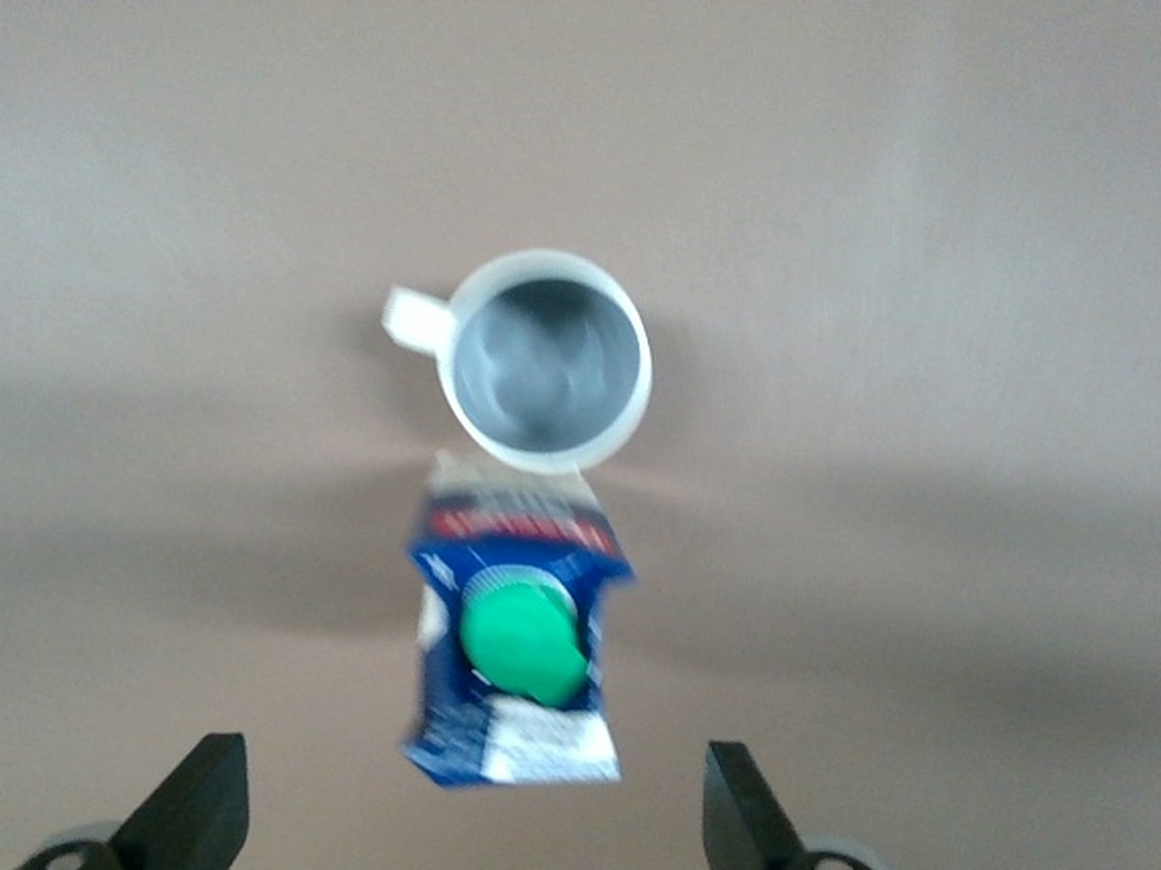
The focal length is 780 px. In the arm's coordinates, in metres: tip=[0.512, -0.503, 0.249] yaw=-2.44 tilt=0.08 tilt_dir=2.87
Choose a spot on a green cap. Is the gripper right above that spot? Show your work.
Green cap: at (516, 626)
Spot straight below the gripper: (480, 652)
Error right in the picture: about 0.011 m
Error up in the picture: about 0.008 m
Picture right, in the arm's axes = (cos(yaw), sin(yaw)) = (cos(-2.44), sin(-2.44)) = (-0.764, -0.645)
Picture up, in the arm's axes = (-sin(yaw), cos(yaw)) = (0.645, -0.764)
Move = error right * picture right + error up * picture up = 0.011 * (-0.764, -0.645) + 0.008 * (0.645, -0.764) = (-0.003, -0.013) m
Target = tip + move = (0.512, -0.503) + (-0.003, -0.013) = (0.509, -0.516) m
Distance to move = sqrt((-0.003)^2 + (-0.013)^2) = 0.013 m
Lined up (within 0.02 m)? 0.013 < 0.02, so yes
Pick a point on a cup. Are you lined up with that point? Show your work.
Cup: at (540, 345)
Spot straight below the gripper: (480, 652)
Error right in the picture: about 0.031 m
Error up in the picture: about 0.097 m
Picture right, in the arm's axes = (cos(yaw), sin(yaw)) = (cos(-2.44), sin(-2.44)) = (-0.764, -0.645)
Picture up, in the arm's axes = (-sin(yaw), cos(yaw)) = (0.645, -0.764)
Move = error right * picture right + error up * picture up = 0.031 * (-0.764, -0.645) + 0.097 * (0.645, -0.764) = (0.039, -0.094) m
Target = tip + move = (0.512, -0.503) + (0.039, -0.094) = (0.551, -0.597) m
Distance to move = sqrt(0.039^2 + (-0.094)^2) = 0.102 m
Lined up (within 0.02 m)? 0.102 >= 0.02, so no
